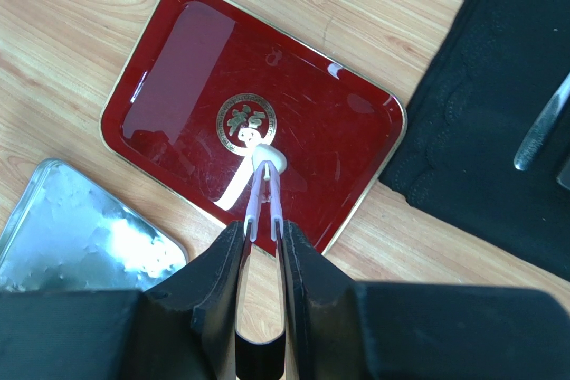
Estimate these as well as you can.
### how far forward along the tool axis is the gold emblem at pixel (245,117) relative to the finger tips
16.2cm

### I want to know the distance between the gripper fingertips and the glossy red rectangular tray at pixel (224,86).
19.6cm

### Is the gold emblem at pixel (245,117) positioned to the left or right of the gripper in this frame?
Left

